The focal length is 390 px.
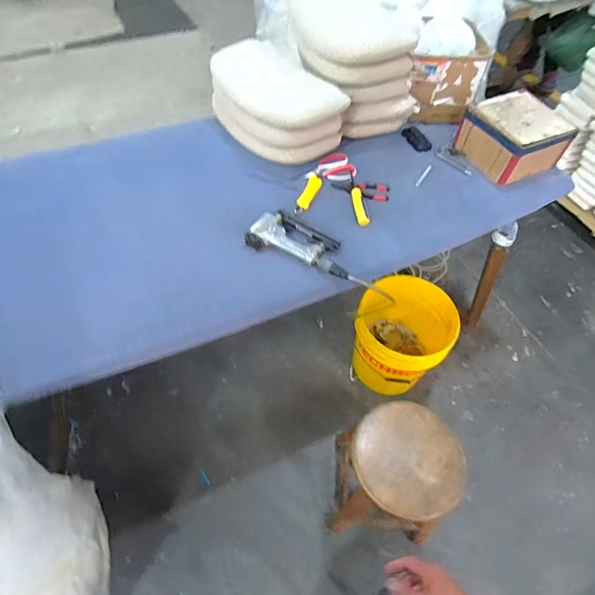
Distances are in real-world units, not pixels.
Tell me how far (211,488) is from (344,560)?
0.481 meters

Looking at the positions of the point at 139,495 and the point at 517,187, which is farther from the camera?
the point at 139,495

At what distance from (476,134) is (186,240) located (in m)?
0.842

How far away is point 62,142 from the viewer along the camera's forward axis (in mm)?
2276

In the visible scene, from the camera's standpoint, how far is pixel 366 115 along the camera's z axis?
1.121 meters

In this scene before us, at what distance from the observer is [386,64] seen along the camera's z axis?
1027 millimetres

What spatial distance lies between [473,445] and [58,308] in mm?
1400

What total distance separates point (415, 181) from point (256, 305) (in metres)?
0.590

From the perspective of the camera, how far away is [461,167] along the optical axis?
1118 mm

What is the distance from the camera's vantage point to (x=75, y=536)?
902mm

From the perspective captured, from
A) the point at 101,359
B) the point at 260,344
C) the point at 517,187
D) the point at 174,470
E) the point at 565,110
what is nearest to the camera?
the point at 101,359

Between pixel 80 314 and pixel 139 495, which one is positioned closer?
pixel 80 314

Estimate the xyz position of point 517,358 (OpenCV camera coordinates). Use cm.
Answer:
(92.6, 25.8, 164.0)

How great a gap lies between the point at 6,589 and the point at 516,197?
5.094 ft

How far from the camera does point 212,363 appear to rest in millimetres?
1575

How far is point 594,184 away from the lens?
1.977 metres

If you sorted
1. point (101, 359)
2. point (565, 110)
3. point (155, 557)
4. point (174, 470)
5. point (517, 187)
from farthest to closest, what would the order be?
point (565, 110), point (174, 470), point (155, 557), point (517, 187), point (101, 359)

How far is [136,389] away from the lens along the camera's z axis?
4.889ft

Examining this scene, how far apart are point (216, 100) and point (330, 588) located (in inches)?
59.88

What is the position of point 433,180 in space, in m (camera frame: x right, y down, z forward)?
(0.382, -0.328, 1.094)

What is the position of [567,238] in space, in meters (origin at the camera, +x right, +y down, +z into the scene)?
(1.445, -0.316, 2.080)

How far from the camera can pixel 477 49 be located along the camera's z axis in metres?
1.196
